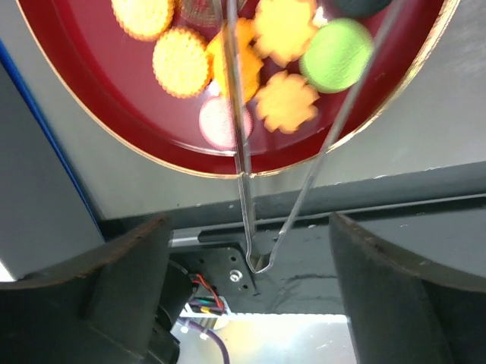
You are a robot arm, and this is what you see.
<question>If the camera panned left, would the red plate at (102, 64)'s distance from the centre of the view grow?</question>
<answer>No.</answer>
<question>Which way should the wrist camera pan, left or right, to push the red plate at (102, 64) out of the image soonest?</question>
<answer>Right.</answer>
